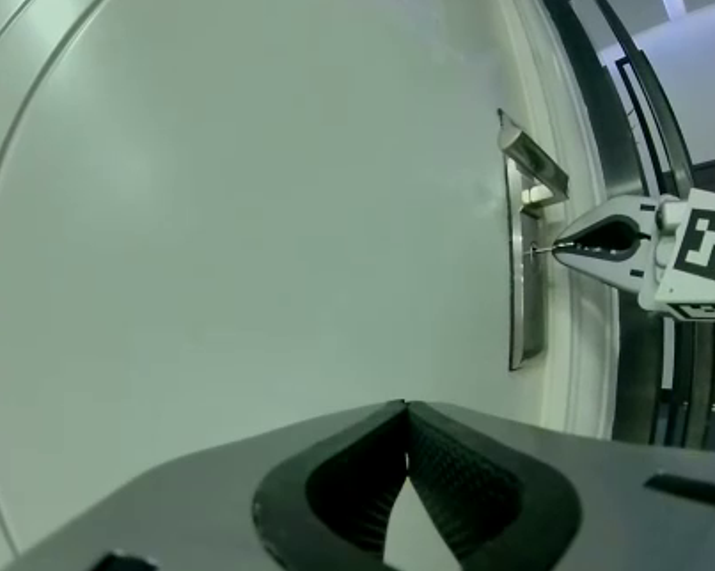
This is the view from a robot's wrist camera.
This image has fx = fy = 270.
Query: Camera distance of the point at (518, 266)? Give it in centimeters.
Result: approximately 26.3 cm
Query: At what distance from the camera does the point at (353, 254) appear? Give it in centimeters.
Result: approximately 18.9 cm
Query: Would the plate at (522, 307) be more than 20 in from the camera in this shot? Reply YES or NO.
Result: NO
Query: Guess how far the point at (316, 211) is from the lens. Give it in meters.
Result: approximately 0.180 m
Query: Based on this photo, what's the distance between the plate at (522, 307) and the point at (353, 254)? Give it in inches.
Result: approximately 7.9 in
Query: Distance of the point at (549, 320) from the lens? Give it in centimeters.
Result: approximately 28.7 cm
